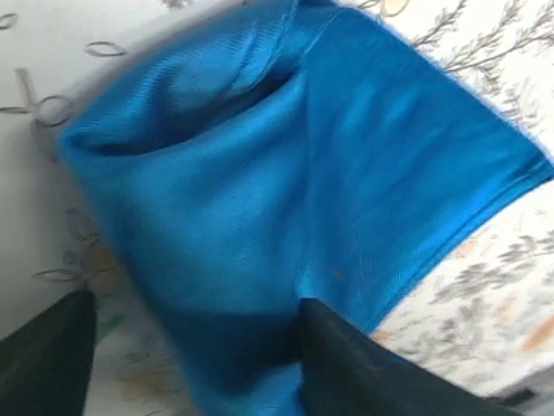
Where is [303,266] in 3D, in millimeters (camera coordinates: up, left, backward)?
(-14, -6, -150)

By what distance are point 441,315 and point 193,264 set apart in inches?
7.93

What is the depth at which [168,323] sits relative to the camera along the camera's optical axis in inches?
5.26

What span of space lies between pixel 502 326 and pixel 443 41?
244mm

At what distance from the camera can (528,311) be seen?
380 mm

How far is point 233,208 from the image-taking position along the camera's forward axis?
0.129 metres

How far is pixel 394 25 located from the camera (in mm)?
155

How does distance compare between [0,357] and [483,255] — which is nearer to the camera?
[0,357]

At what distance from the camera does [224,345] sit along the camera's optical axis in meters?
0.140

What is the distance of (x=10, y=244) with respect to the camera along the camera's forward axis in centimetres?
12.2

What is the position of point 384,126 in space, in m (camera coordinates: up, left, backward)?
(0.021, -0.027, -0.161)

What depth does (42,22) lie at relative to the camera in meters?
0.100

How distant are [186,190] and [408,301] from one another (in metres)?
0.167

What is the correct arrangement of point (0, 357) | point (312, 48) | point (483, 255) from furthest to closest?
point (483, 255) → point (312, 48) → point (0, 357)

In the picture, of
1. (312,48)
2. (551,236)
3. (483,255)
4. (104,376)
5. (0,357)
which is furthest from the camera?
(551,236)

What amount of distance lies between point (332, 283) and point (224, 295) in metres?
0.044

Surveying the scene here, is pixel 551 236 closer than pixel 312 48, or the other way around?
pixel 312 48

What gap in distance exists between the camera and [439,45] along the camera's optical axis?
0.560ft

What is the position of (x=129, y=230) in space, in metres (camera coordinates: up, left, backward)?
(-0.004, 0.029, -0.119)

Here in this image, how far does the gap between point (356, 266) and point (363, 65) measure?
0.055 m

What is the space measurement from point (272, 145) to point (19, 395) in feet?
0.238

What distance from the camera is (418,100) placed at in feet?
0.531
